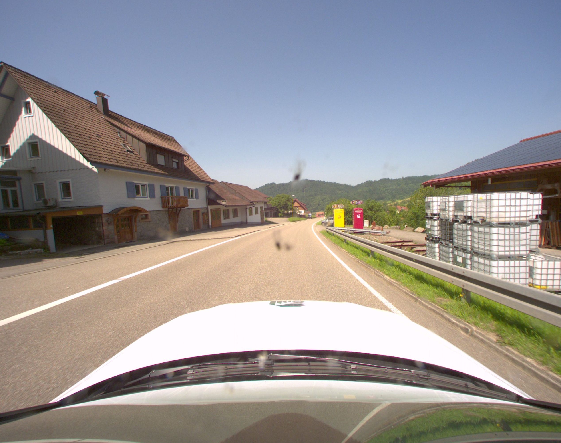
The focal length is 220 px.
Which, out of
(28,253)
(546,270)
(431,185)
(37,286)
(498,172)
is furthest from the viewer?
(431,185)

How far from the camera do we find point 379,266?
613 cm

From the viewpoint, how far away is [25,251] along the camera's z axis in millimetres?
11142

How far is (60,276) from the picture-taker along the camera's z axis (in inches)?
249

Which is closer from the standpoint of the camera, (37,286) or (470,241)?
(37,286)

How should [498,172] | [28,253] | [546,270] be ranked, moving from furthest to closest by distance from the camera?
[498,172], [28,253], [546,270]

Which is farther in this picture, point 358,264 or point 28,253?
point 28,253

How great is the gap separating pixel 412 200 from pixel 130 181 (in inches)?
1847

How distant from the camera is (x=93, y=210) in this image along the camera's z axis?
46.9 ft

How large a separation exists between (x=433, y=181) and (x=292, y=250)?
1920cm

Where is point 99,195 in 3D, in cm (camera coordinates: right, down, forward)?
(-1228, -175, 1477)

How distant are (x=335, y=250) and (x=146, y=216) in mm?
16597

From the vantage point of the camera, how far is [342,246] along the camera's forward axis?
10310 mm

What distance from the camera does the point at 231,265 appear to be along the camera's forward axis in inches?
282

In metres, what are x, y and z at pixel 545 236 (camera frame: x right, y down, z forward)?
(16.79, 0.91, 13.41)

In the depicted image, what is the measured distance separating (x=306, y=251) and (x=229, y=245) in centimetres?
482

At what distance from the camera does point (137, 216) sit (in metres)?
17.5

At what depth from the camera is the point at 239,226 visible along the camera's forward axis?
111 ft

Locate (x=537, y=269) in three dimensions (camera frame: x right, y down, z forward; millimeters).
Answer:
(8760, 1619, 7234)

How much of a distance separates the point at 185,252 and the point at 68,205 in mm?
11835

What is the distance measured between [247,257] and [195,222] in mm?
19521

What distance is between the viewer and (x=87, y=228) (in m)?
15.1

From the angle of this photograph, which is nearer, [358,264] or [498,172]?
[358,264]
